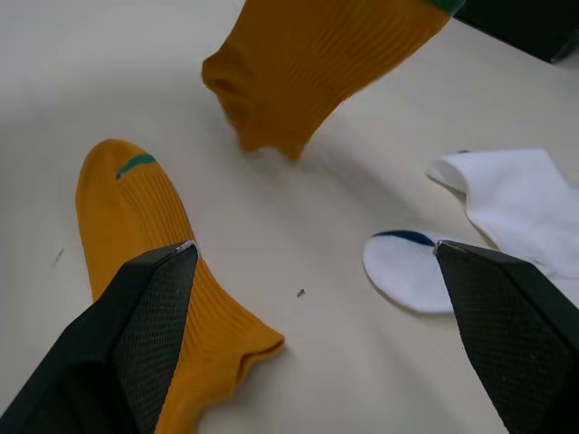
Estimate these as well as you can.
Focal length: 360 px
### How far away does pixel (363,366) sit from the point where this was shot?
It's about 18.6 cm away.

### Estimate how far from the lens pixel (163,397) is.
Around 7.5 cm.

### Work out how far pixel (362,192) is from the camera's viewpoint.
26.8 cm.

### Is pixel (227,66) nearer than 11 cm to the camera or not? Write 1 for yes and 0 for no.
0

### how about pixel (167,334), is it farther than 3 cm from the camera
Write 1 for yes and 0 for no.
1

